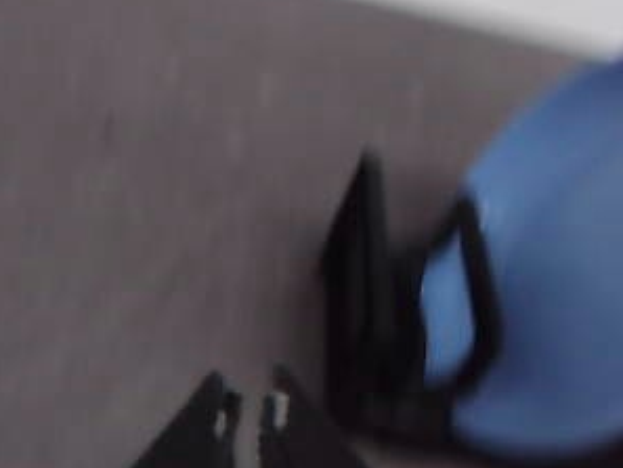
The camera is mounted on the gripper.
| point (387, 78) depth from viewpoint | 70 centimeters. |
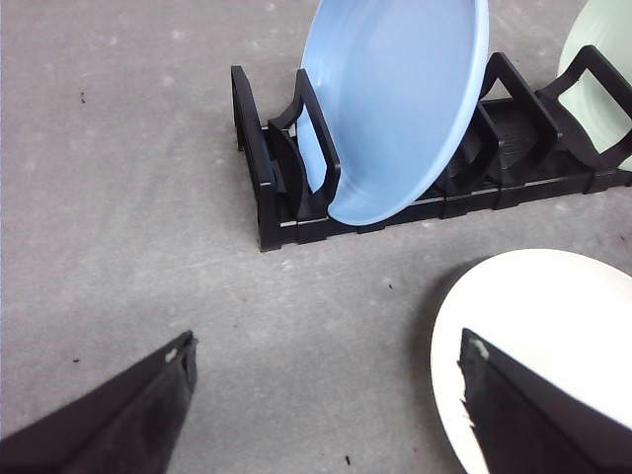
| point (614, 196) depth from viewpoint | 42 centimeters. |
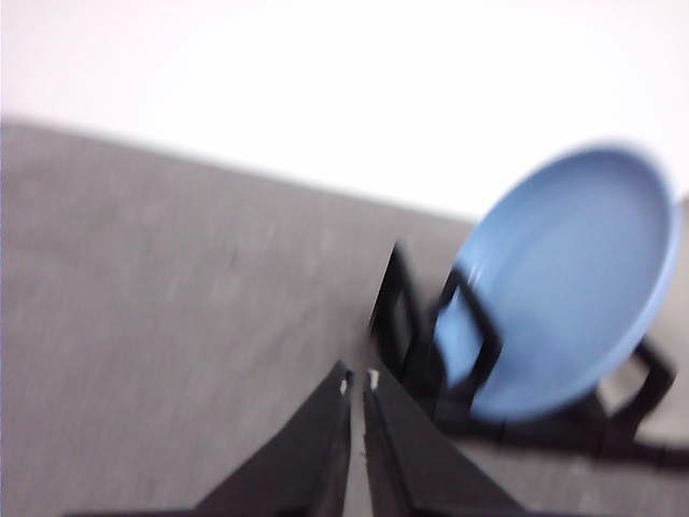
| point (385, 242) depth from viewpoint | 60 centimeters. |
